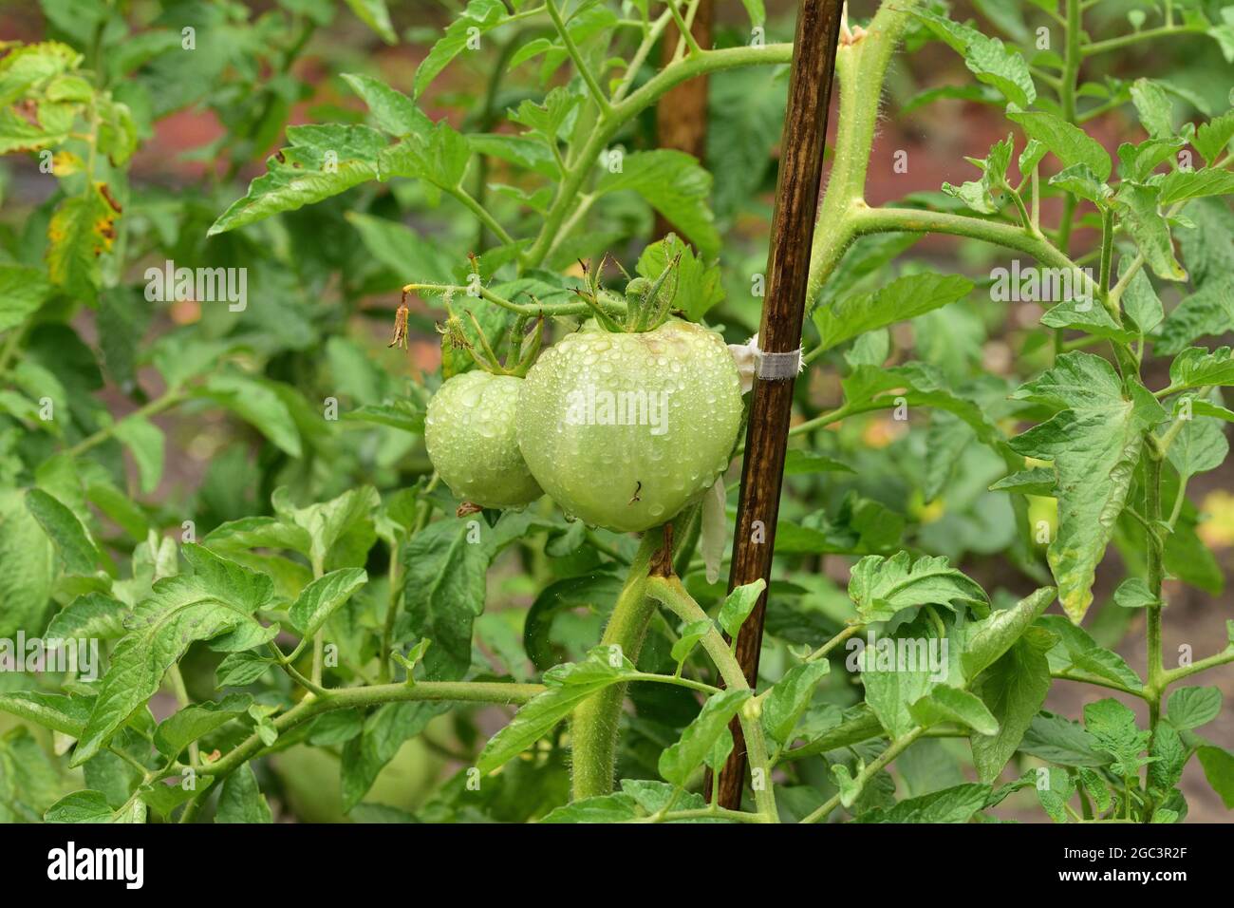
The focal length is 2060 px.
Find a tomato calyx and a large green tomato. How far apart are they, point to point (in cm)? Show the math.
Tomato calyx: at (636, 299), depth ≈ 70.3 cm
Large green tomato: at (630, 420), depth ≈ 68.4 cm
Difference across the image ≈ 4.2 cm
Depth difference = 70.3 - 68.4 = 1.9 cm
Straight-line distance = √(difference across the image² + depth difference²) = √(4.2² + 1.9²) = 4.6 cm
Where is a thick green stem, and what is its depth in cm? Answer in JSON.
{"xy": [609, 699], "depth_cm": 75.1}
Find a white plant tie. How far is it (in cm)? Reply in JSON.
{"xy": [764, 364], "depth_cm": 71.8}
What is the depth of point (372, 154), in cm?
79.3
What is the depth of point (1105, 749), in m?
0.74
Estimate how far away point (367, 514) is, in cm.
85.0
